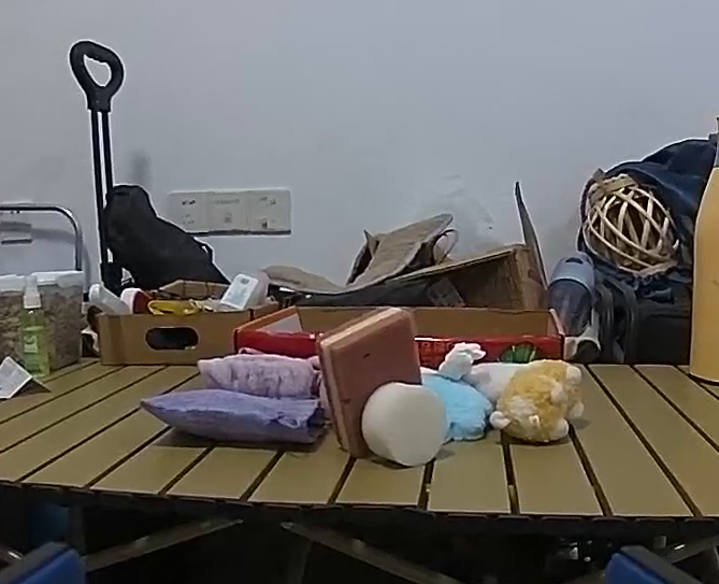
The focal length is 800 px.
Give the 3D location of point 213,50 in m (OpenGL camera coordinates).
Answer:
(-0.302, 0.509, -1.605)

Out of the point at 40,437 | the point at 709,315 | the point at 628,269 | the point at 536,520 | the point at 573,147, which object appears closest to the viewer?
the point at 536,520

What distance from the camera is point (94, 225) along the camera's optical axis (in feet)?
5.435

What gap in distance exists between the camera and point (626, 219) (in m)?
1.372

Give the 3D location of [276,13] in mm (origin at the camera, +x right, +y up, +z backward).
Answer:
(-168, 577, -1582)

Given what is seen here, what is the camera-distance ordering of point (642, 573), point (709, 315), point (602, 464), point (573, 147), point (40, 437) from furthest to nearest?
point (573, 147) > point (709, 315) > point (40, 437) > point (602, 464) > point (642, 573)

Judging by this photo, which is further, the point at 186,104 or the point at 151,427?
the point at 186,104

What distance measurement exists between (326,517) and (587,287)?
0.763 meters

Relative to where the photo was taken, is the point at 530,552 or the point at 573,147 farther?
the point at 573,147

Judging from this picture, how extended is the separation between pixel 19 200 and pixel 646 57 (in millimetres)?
1370

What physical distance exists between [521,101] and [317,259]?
51.7cm

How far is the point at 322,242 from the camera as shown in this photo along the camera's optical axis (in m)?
1.608

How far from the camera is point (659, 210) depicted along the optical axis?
4.410 feet

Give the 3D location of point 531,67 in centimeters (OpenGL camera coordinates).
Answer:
(33.9, 44.9, -152.4)

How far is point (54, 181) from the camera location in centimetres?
166.6

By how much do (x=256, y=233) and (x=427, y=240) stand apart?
0.478 m

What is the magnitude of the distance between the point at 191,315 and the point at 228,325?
0.050 m

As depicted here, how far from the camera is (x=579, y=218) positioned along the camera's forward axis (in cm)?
152.8

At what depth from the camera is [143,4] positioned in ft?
5.295

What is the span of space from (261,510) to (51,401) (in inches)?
15.93

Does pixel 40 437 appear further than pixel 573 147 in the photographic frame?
No

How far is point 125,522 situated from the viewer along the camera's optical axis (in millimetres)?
636

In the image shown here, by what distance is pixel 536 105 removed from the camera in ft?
5.012
